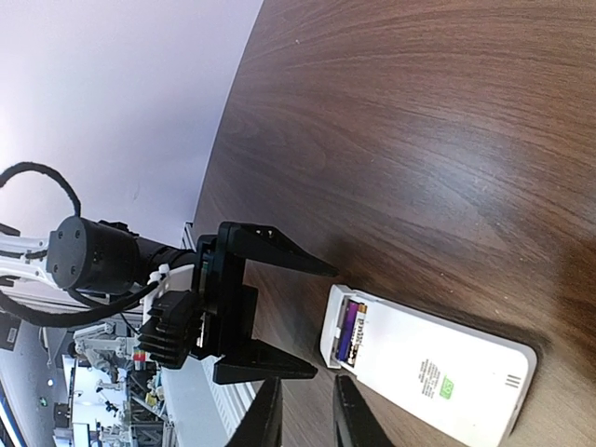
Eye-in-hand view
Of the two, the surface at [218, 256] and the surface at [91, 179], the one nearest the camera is the surface at [218, 256].
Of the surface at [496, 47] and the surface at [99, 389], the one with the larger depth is the surface at [99, 389].
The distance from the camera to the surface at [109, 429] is 2254 millimetres.
